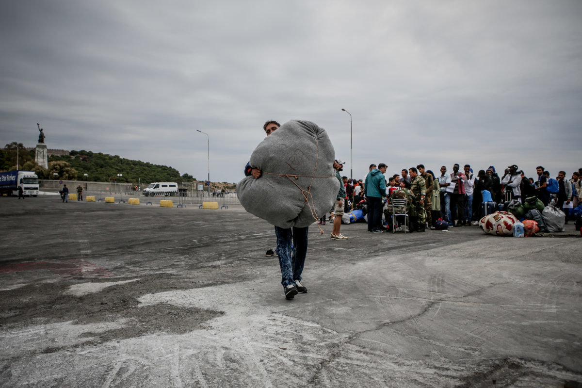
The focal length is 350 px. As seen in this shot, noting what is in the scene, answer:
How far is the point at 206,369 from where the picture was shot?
216 cm

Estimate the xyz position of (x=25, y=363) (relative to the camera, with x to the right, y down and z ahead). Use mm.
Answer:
(-1733, 1108, 2271)

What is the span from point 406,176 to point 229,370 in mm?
11154

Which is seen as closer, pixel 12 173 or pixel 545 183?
pixel 545 183

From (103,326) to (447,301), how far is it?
3202 millimetres

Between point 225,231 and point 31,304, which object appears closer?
point 31,304

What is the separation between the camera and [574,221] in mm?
13336

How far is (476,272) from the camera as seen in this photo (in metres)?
4.66

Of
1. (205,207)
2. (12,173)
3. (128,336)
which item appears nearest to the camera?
(128,336)

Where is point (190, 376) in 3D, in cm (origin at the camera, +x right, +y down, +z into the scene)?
(-60, 110, 208)

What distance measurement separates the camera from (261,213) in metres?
3.60

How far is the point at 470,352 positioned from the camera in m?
2.36

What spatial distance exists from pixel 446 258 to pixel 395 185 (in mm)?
6977

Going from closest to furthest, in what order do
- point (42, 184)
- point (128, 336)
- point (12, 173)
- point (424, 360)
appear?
point (424, 360), point (128, 336), point (12, 173), point (42, 184)

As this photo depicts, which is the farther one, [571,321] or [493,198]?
[493,198]

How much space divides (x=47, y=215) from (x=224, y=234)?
42.7 ft

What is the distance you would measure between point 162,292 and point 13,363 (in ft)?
5.67

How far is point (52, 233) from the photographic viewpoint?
10.4 meters

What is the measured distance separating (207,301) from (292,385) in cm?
181

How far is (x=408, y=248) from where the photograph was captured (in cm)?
700

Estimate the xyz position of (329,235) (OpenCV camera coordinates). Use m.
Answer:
(1.05, 1.14, 9.47)

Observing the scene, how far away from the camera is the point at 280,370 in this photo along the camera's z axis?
84.5 inches

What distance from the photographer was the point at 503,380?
2.01 m
